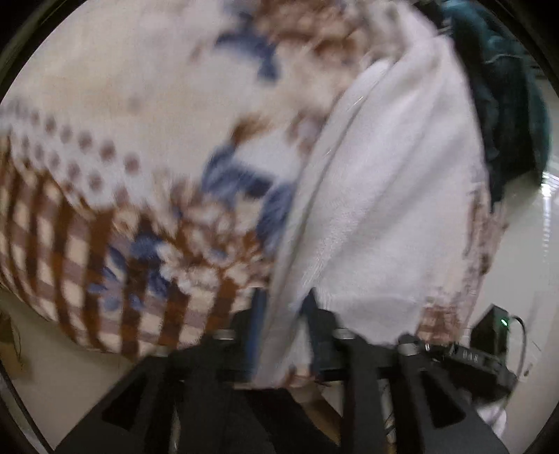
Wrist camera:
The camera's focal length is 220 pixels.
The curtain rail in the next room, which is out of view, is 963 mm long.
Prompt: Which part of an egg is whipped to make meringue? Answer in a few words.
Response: The egg white

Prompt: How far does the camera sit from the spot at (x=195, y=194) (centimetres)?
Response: 12.7

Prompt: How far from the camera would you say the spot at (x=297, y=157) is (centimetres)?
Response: 15.4

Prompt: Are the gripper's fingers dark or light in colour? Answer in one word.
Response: Dark

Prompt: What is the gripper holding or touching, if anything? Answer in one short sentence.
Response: The gripper is touching a plain, pale grey cloth.

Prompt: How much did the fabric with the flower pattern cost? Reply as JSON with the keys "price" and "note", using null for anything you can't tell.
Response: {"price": null, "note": "The price can't be told from the photo."}

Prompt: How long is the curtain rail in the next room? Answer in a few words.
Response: 963 mm

